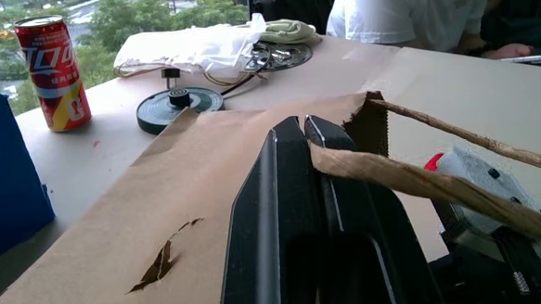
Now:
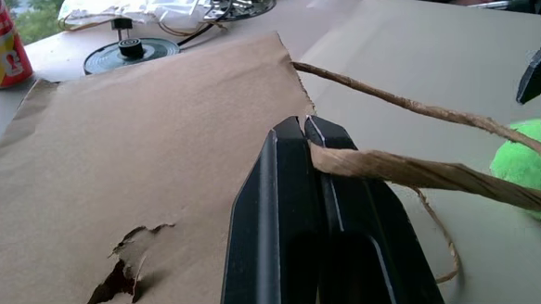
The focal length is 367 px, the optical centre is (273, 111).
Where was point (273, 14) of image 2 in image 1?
[310, 65]
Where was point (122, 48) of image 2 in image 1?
[172, 98]
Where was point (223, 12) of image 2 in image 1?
[263, 63]
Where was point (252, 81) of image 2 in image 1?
hidden
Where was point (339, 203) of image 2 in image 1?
on the gripper
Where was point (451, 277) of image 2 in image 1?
out of view
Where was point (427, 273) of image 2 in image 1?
on the gripper
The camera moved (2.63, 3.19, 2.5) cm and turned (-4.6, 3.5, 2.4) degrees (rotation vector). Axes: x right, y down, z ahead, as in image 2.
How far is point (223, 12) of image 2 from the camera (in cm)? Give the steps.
In image 1: (263, 63)
Lens distortion: small
Without the rotation = (263, 63) rotated by (4.6, -3.5, -2.4) degrees = (238, 33)
Shift in y = 33 - 12 = 21 px
Pixels from centre = 33 - 111 = -78 px
Depth = (focal length · move down - pixels from centre · move ahead) / shift = (367 · 3.19 - (-78) · 2.5) / 21 = (1170.73 - (-195)) / 21 = 1365.73 / 21 = 65.0 cm
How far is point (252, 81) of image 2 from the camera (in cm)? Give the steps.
In image 1: hidden, so can't triangulate
Depth by eye ≈ 15.8 cm
